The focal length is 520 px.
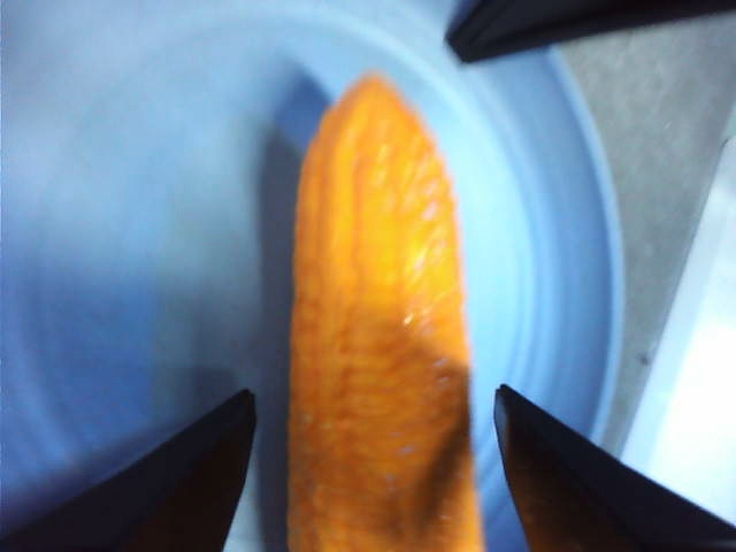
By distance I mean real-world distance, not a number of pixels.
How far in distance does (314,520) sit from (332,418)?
0.078ft

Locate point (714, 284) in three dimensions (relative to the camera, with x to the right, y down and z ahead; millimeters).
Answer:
(217, 5, 337)

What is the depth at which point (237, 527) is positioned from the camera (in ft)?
0.544

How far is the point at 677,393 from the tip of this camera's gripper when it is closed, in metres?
0.265

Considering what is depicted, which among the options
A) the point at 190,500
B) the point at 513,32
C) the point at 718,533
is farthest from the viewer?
the point at 513,32

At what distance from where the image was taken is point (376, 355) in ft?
0.391

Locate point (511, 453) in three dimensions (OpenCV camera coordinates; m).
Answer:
(0.028, 0.037, 0.108)

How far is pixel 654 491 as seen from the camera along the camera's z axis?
0.077m

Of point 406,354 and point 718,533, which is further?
point 406,354

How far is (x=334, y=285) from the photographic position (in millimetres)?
123

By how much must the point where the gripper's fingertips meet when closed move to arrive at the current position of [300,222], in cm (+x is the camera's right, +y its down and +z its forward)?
(-2.0, -4.3, 0.9)

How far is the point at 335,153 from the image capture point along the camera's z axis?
4.91 inches

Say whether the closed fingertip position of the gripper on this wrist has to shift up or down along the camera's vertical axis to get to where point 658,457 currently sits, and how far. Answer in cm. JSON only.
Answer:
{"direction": "down", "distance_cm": 7.5}

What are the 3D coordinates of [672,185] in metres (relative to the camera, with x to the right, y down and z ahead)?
(0.187, -0.058, 0.333)

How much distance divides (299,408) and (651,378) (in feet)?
0.837

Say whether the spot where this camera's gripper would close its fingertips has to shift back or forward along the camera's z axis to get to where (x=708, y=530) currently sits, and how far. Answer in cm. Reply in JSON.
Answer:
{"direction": "back", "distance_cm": 5.6}

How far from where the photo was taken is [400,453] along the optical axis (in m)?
0.117

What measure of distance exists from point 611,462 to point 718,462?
0.303 meters

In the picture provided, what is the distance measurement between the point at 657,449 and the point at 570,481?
10.44 inches

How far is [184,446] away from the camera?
0.093 m

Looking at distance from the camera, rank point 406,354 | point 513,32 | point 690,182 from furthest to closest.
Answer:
point 690,182
point 513,32
point 406,354

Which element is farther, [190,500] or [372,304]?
[372,304]

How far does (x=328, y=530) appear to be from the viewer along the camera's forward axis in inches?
4.64

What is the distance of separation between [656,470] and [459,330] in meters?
0.246

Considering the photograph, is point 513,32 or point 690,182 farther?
point 690,182

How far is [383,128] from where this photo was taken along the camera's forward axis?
0.407 ft
